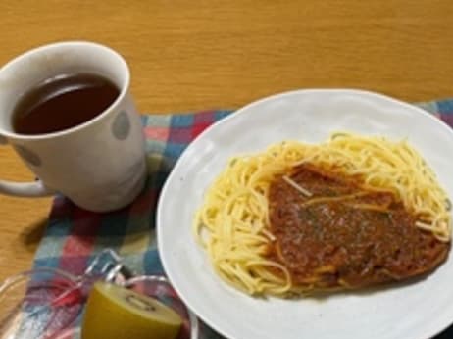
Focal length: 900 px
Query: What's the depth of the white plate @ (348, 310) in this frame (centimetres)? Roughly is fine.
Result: roughly 60 cm
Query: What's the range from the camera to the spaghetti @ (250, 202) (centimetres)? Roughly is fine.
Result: roughly 67 cm
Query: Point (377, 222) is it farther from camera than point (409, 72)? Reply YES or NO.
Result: NO
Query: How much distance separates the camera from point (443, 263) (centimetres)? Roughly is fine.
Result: roughly 62 cm
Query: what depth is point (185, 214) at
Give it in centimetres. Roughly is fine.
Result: roughly 64 cm
